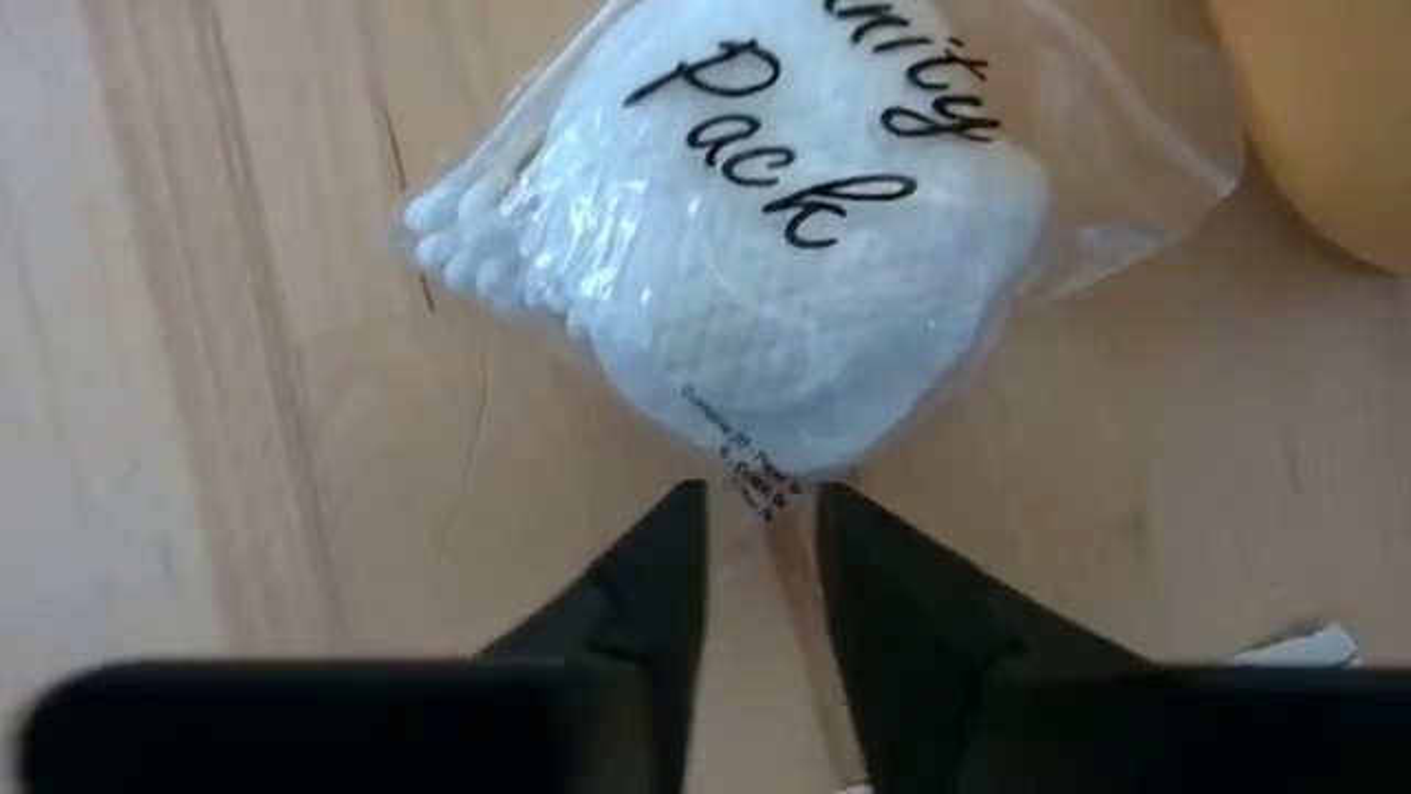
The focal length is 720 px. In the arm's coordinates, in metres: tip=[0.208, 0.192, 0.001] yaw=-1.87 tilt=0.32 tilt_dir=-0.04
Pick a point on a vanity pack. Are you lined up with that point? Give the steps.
Vanity pack: at (770, 243)
Spot straight below the gripper: (769, 496)
Offset right in the picture ≈ 0.000 m
Offset up in the picture ≈ 0.039 m
Picture right, in the arm's axes = (cos(yaw), sin(yaw)) = (cos(-1.87), sin(-1.87)) = (-0.295, -0.956)
Picture up, in the arm's axes = (-sin(yaw), cos(yaw)) = (0.956, -0.295)
Move = offset right * picture right + offset up * picture up = 0.000 * (-0.295, -0.956) + 0.039 * (0.956, -0.295) = (0.037, -0.012) m
New position = tip + move = (0.208, 0.192) + (0.037, -0.012) = (0.245, 0.180) m
Length of the move = sqrt(0.037^2 + (-0.012)^2) = 0.039 m
Lined up (within 0.02 m)? 0.039 >= 0.02, so no
